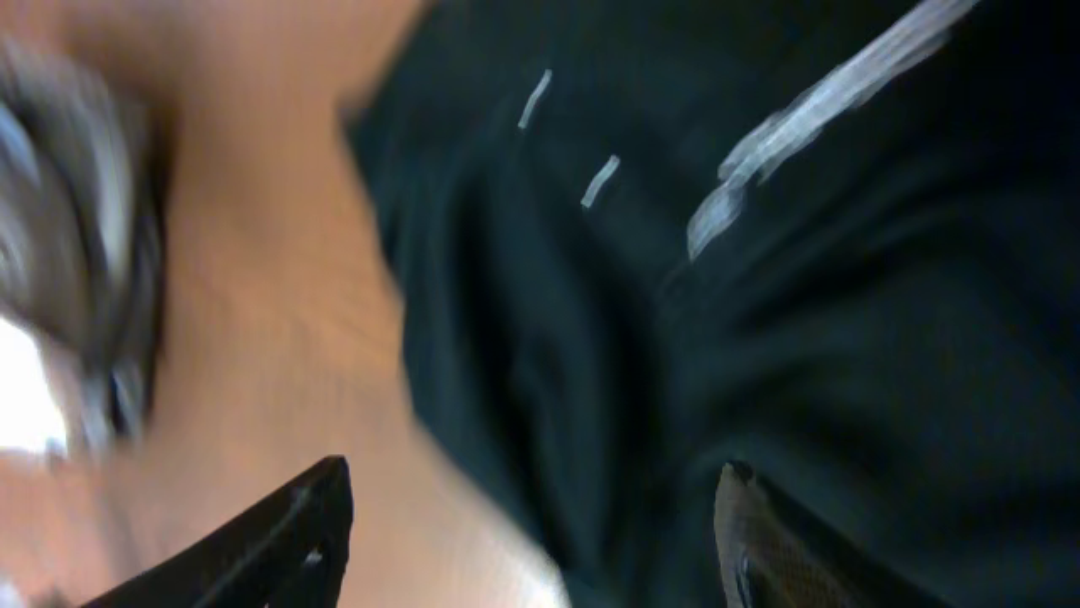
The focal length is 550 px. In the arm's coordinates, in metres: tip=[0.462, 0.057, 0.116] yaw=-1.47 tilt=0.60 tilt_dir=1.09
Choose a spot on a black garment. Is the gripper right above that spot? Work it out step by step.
Black garment: at (846, 355)
Where the gripper would land: (705, 362)
Error right in the image ≈ 0.046 m
Error up in the image ≈ 0.008 m
Image right, in the arm's axes = (cos(yaw), sin(yaw)) = (cos(-1.47), sin(-1.47)) = (0.101, -0.995)
Image up, in the arm's axes = (-sin(yaw), cos(yaw)) = (0.995, 0.101)
Move = error right * image right + error up * image up = 0.046 * (0.101, -0.995) + 0.008 * (0.995, 0.101) = (0.013, -0.045) m
Target = tip + move = (0.462, 0.057) + (0.013, -0.045) = (0.475, 0.012) m
Length of the move = sqrt(0.013^2 + (-0.045)^2) = 0.047 m
Lined up (within 0.02 m)? 0.047 >= 0.02, so no
